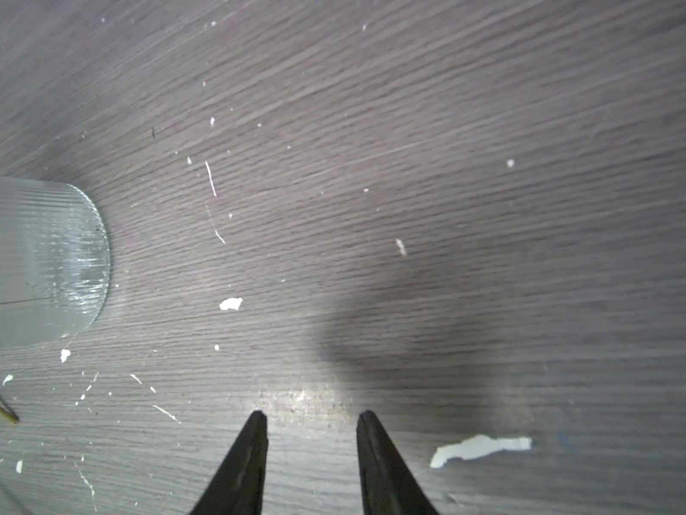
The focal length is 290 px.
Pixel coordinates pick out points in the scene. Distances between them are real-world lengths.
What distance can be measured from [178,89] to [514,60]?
0.142 metres

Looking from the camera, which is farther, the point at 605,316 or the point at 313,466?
the point at 313,466

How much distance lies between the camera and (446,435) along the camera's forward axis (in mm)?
108

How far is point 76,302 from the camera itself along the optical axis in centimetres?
14.2

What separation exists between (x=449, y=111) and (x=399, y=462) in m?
0.101

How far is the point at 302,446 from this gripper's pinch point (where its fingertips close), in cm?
4.1

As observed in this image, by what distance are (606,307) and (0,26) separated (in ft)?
1.181

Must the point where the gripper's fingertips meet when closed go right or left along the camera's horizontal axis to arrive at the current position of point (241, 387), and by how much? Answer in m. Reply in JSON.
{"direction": "left", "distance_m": 0.039}

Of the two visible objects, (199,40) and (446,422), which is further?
(199,40)

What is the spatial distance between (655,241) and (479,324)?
0.051 meters

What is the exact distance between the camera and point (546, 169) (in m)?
0.097

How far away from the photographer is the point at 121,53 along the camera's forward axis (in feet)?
0.477

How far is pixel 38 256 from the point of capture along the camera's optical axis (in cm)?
12.6

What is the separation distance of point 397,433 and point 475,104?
11.4cm

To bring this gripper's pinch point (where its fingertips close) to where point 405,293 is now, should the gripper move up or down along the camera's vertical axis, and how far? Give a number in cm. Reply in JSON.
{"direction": "up", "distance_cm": 3.8}

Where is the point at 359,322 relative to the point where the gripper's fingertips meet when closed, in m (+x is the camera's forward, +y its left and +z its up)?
(0.022, -0.016, 0.027)

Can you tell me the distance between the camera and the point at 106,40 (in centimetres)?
14.8

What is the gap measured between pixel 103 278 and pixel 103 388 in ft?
0.209

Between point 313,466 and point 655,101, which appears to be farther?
point 313,466

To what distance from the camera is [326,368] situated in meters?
0.120

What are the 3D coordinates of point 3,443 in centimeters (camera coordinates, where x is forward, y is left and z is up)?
(19.6, 26.1, -13.4)

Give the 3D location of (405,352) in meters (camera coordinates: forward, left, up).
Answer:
(0.111, -0.023, -0.034)

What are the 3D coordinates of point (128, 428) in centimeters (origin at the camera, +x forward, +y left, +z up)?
(15.5, 12.4, -9.3)

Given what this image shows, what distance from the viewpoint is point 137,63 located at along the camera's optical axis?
142 mm

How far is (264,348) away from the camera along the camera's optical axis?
12.7 centimetres
